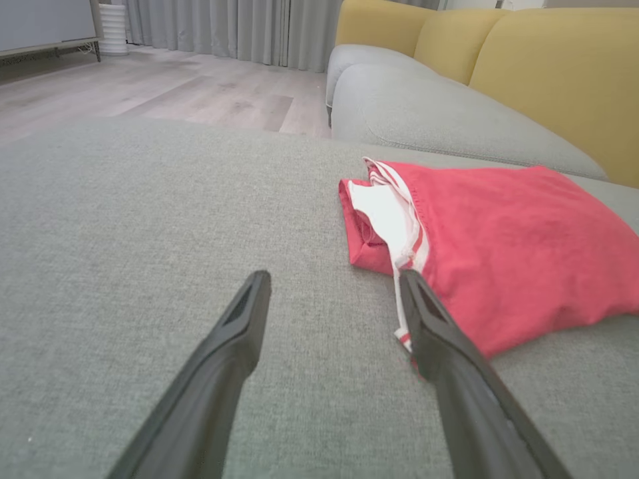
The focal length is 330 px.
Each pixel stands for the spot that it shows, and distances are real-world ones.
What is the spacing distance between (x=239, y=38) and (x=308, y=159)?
3541 millimetres

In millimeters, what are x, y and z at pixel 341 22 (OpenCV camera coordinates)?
(164, -1632, 2487)

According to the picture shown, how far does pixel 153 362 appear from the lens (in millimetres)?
150

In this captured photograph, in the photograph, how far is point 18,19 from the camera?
1692 millimetres

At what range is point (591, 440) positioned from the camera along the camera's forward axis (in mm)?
140

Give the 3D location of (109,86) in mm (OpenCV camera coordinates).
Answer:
(-1182, -862, 1879)

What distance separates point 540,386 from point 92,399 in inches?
8.35

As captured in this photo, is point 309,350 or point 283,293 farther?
point 283,293

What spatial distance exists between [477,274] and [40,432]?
21.8cm

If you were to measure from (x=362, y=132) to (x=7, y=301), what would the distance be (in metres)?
0.63

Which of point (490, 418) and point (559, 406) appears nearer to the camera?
point (490, 418)

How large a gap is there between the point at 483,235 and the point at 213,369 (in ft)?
0.64

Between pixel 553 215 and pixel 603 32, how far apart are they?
947 mm

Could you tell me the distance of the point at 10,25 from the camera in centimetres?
165.8

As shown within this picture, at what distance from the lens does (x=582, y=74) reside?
834 millimetres

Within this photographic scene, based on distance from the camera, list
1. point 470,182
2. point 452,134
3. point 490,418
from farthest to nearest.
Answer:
point 452,134
point 470,182
point 490,418

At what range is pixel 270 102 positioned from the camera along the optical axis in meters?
2.07

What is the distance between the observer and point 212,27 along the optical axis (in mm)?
3212

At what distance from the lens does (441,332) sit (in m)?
0.08

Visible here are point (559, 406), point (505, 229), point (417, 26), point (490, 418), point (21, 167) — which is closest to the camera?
point (490, 418)

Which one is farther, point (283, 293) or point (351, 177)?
point (351, 177)

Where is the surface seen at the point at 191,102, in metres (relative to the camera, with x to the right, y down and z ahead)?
(-0.703, -0.753, 1.841)

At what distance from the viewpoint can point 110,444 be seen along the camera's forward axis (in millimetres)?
125
